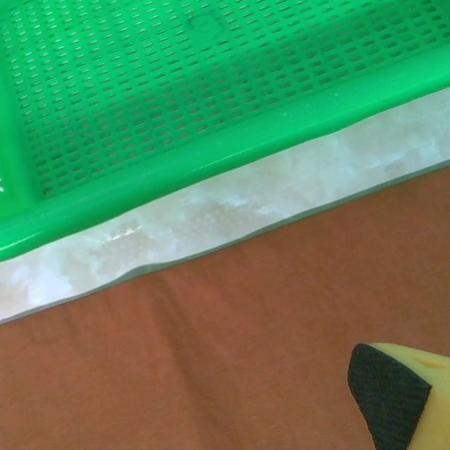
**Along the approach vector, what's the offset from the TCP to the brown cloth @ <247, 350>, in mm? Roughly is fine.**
about 93 mm

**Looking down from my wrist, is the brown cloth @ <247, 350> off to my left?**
no

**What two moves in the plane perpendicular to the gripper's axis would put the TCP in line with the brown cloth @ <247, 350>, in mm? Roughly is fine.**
right 43 mm; down 89 mm

